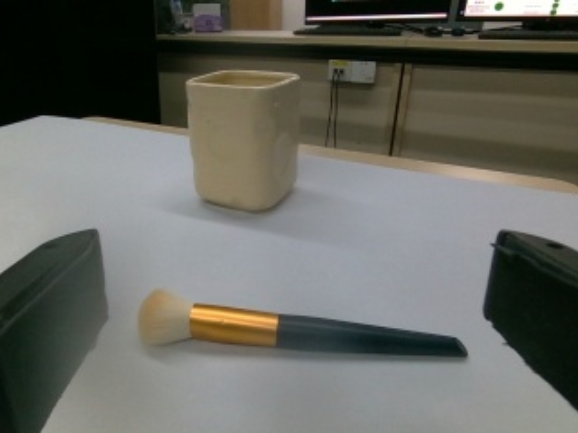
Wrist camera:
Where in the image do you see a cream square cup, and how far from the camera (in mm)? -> (242, 139), 311mm
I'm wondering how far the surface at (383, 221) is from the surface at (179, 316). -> about 201mm
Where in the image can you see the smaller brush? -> (275, 327)
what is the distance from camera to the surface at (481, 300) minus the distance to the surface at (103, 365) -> about 56mm
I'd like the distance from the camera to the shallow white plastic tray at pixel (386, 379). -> I can't tell, because I don't see any shallow white plastic tray.
